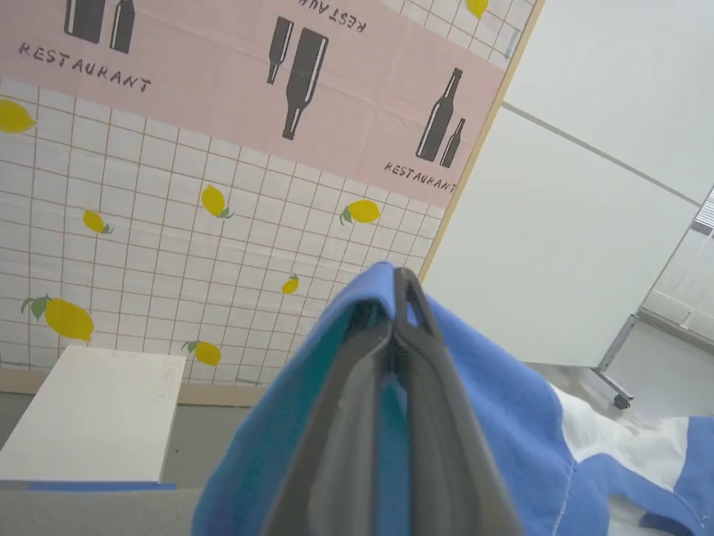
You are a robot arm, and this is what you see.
I want the one farther from the camera, the surface at (64, 42) or the surface at (145, 376).
Answer: surface at (145, 376)
Let me check the distance from the surface at (354, 161) to the surface at (43, 295). Answer in mm. A rough figure will do.
Answer: 635
Which sits in front relative to the camera, the surface at (354, 161) or the surface at (353, 30)?
Answer: surface at (353, 30)
What's the depth of the surface at (88, 146) in this frame in mm? A rough figure will do.
Answer: 601
